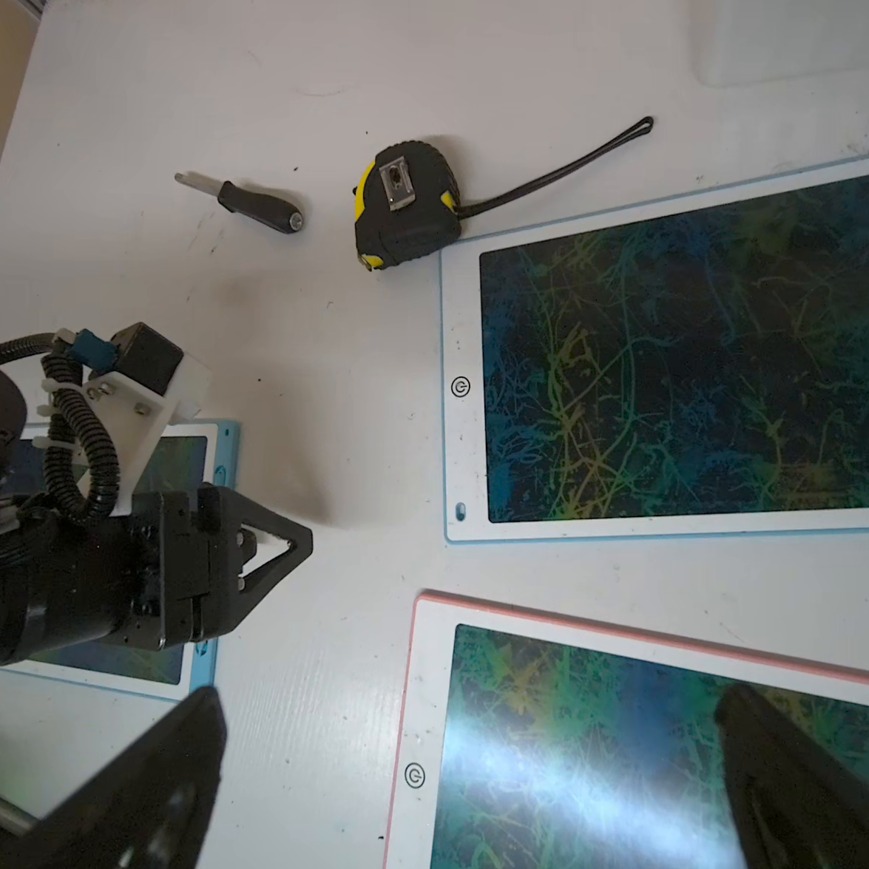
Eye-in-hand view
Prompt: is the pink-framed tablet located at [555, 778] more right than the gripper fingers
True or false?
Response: True

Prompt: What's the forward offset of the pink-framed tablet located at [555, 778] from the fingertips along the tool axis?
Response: Roughly 4.0 inches ahead of the tips.

